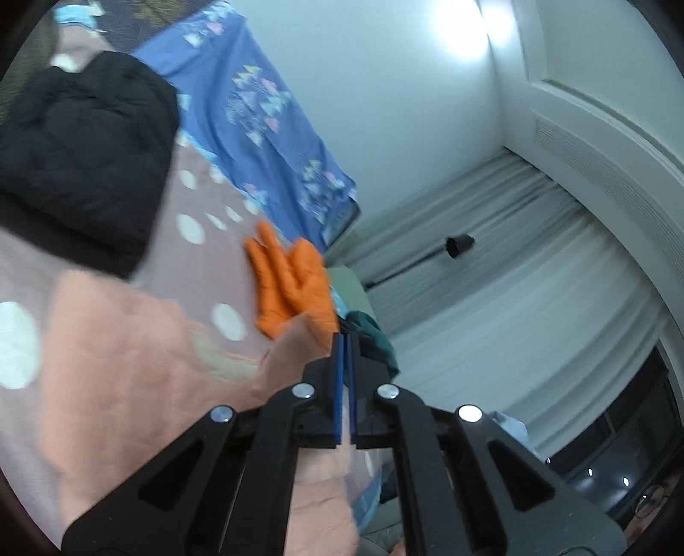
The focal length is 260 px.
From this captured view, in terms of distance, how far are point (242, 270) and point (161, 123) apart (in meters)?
0.327

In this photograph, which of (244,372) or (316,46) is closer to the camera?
(244,372)

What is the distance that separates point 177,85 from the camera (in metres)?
0.599

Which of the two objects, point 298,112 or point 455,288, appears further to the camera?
point 455,288

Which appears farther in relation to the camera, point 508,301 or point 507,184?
point 507,184

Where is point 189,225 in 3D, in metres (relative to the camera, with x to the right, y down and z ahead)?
(-0.266, -0.083, 0.399)

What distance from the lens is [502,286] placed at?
1.263 m

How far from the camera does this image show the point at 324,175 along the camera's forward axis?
1247 millimetres

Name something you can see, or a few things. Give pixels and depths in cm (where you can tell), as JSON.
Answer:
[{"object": "blue sheet", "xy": [257, 120], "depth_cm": 89.4}, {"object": "black jacket", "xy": [86, 150]}]

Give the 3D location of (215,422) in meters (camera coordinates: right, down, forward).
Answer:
(-0.037, 0.043, 0.061)

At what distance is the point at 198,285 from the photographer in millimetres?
354

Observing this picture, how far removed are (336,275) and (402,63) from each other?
4.142ft

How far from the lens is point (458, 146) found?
62.31 inches

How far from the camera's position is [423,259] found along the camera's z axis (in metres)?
1.546

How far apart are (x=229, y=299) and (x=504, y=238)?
1.528m

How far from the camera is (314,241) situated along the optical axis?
1387mm

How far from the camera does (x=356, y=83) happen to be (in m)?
1.072

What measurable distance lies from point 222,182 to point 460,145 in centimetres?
159.6
